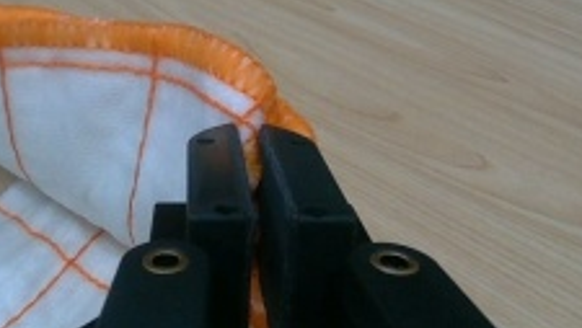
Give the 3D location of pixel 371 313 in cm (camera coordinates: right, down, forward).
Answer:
(0.8, 1.7, 6.5)

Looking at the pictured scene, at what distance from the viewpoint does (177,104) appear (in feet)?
0.352

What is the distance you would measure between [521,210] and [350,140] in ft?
0.231

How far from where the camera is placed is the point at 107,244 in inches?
7.50

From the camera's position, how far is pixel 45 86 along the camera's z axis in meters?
0.135

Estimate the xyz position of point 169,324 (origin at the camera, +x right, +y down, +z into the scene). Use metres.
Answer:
(-0.013, 0.017, 0.057)

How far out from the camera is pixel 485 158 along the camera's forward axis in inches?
10.05

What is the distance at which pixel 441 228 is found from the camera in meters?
0.225

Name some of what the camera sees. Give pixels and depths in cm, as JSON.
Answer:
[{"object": "raised cloth", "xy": [58, 117], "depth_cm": 13.7}]

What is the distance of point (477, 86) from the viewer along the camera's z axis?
0.292 meters

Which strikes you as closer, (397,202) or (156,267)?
(156,267)

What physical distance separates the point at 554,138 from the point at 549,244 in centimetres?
6.3

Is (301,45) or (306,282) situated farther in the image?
(301,45)

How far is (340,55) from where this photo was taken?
298mm

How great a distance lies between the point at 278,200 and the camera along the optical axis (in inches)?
3.10

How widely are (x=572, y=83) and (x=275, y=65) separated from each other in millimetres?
145

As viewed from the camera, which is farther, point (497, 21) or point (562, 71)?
point (497, 21)
